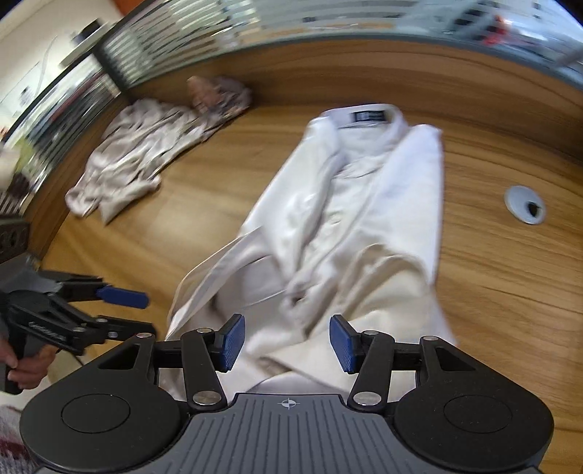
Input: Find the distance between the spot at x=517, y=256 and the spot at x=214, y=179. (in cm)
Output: Around 45.6 centimeters, point to point.
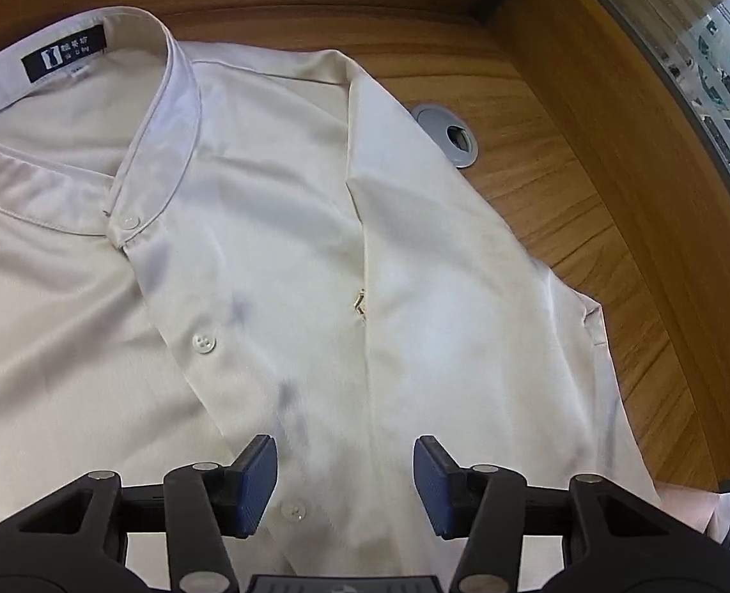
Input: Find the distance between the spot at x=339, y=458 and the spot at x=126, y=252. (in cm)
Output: Around 14.2 centimeters, point to point.
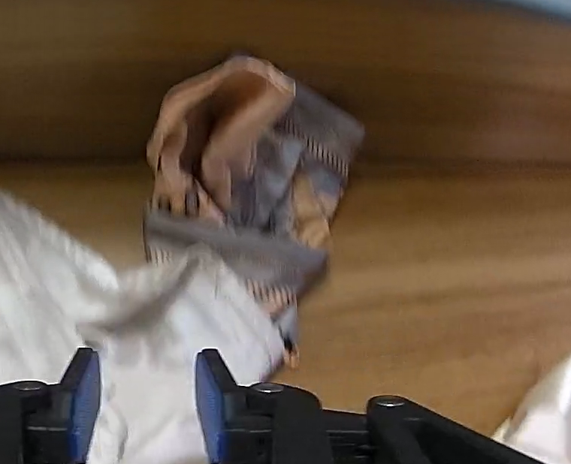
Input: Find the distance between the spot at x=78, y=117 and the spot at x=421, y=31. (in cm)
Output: Around 20.5 centimeters, point to point.
